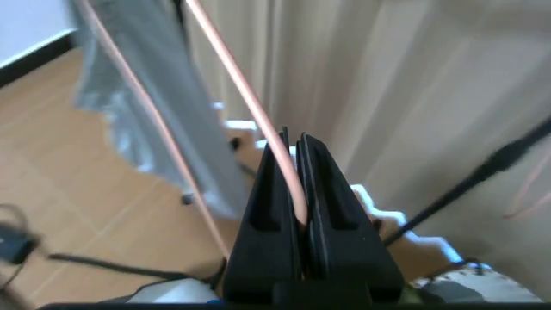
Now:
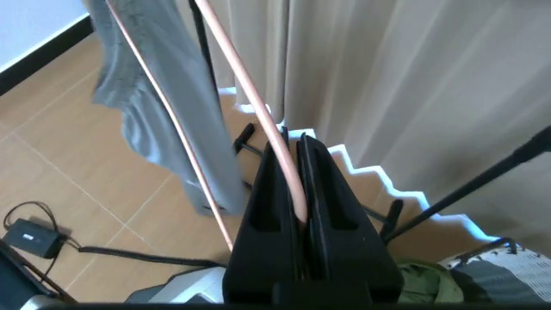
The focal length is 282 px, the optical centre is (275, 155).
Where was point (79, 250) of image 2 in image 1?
[49, 256]
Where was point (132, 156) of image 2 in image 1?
[116, 163]
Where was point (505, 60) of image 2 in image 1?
[472, 85]
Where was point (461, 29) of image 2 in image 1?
[432, 54]
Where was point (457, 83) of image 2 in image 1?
[430, 104]
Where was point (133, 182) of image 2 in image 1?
[113, 189]
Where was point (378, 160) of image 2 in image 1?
[359, 179]
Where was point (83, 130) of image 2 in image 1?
[67, 135]
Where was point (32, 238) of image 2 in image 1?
[2, 241]
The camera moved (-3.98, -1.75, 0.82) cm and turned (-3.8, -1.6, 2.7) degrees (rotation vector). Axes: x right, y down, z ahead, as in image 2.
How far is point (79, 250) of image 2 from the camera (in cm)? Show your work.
In image 1: (49, 256)
Lens distortion: small
With the camera's turn undone = (49, 256) rotated by (3.8, 1.6, -2.7) degrees = (71, 243)
Disparity in x = 71 - 79 = -8 px, too small to triangulate
Depth ≈ 101.5 cm
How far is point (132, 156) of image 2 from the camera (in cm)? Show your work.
In image 1: (116, 163)
Lens distortion: small
With the camera's turn undone = (116, 163) rotated by (3.8, 1.6, -2.7) degrees = (126, 152)
Disparity in x = 126 - 132 = -6 px, too small to triangulate
Depth ≈ 121.9 cm
